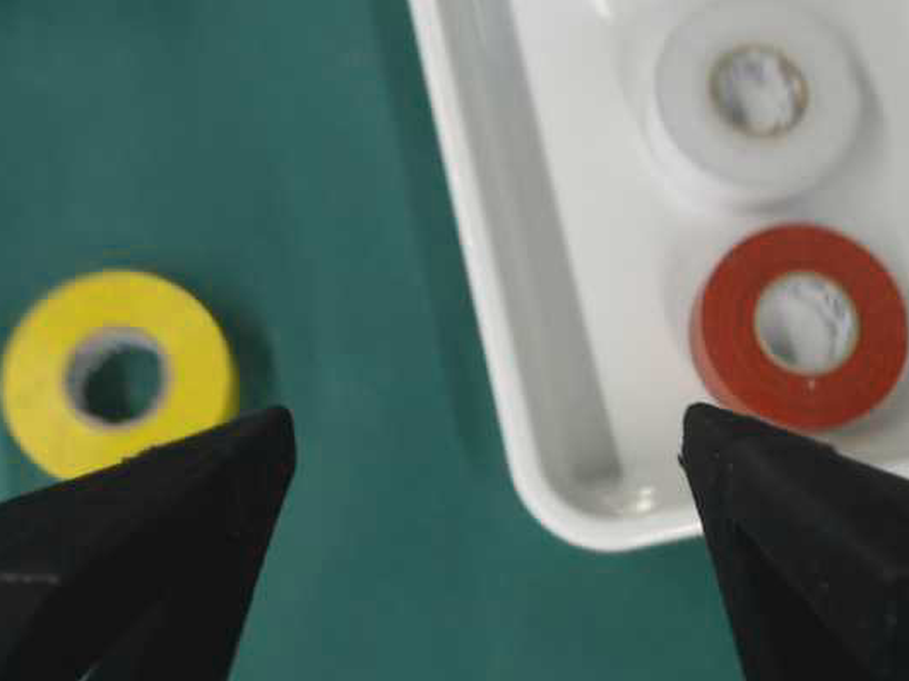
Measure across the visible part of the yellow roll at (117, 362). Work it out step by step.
True size ≈ 7.2 cm
Edge pixels: (2, 407), (216, 324)
Apparent size = sqrt((216 - 2)^2 + (407 - 324)^2) = 230 px
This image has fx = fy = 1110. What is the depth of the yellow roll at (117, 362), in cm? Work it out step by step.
Distance from the camera = focal length * true size / apparent size = 1110 * 7.2 / 230 = 34.7 cm
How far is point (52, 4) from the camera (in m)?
0.41
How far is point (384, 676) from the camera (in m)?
0.37
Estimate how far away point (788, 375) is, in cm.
37.8
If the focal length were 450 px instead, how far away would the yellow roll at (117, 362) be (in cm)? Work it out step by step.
Distance from the camera = focal length * true size / apparent size = 450 * 7.2 / 230 = 14.1 cm
